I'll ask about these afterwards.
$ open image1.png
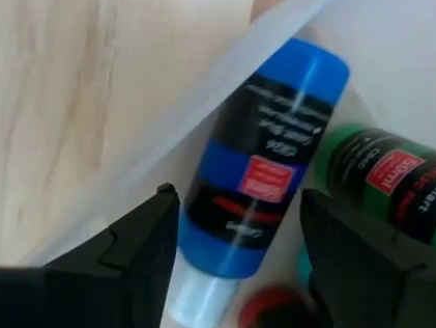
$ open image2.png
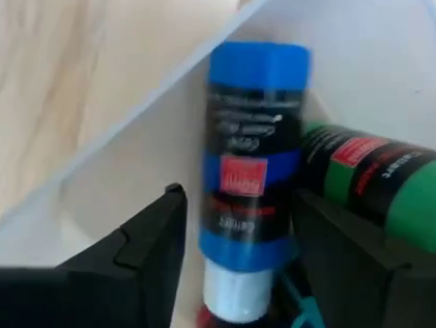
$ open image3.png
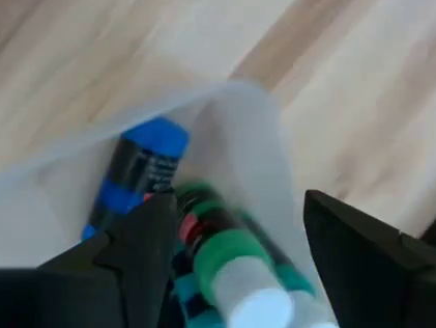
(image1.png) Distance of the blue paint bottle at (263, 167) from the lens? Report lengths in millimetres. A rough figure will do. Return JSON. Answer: {"answer_mm": 95}
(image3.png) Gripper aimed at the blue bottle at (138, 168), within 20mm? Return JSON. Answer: {"answer": false}
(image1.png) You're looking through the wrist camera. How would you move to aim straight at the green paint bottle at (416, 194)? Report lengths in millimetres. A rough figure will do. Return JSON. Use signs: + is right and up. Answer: {"right_mm": 40, "up_mm": 16}
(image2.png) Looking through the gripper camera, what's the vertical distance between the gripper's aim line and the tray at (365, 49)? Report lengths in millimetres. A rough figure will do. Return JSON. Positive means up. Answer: {"up_mm": 47}
